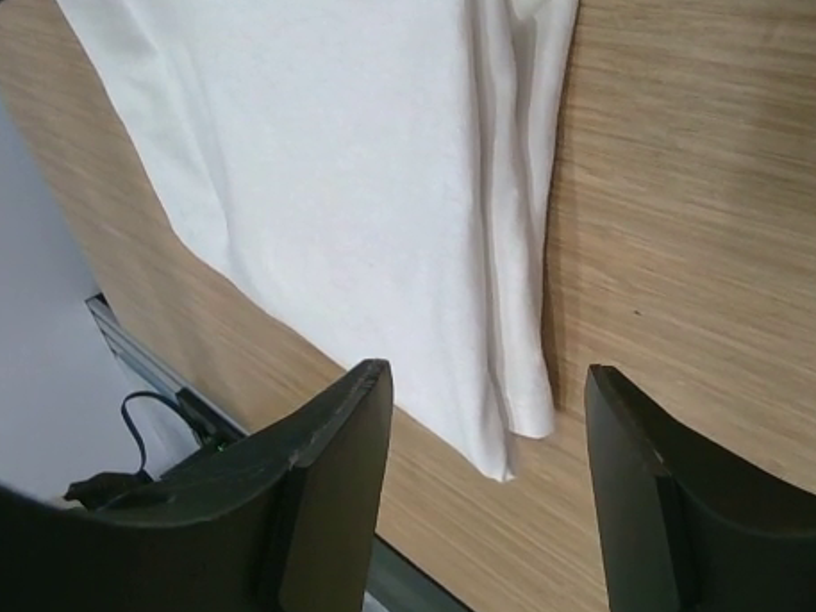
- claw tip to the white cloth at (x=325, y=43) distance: 12.7cm.
